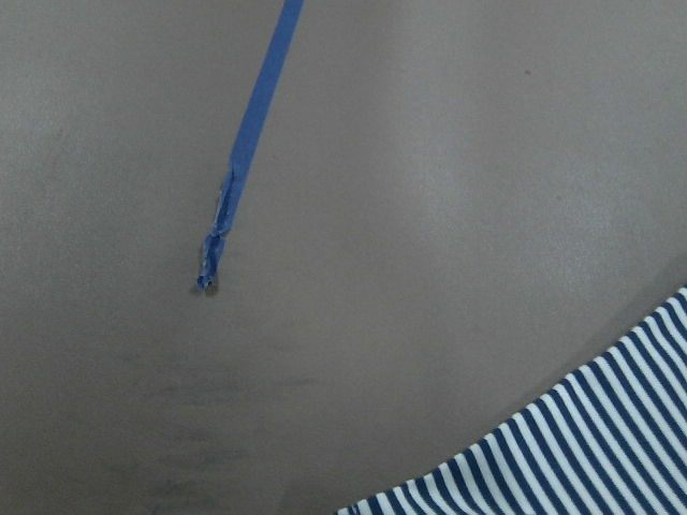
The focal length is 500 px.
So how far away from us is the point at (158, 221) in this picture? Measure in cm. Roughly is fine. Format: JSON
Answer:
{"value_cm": 20}
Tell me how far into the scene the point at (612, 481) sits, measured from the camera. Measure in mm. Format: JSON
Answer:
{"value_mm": 164}
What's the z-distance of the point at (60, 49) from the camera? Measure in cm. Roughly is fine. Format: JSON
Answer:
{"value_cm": 24}
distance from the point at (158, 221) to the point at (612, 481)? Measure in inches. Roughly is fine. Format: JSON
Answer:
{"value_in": 7}
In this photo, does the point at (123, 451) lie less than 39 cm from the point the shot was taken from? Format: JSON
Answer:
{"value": true}
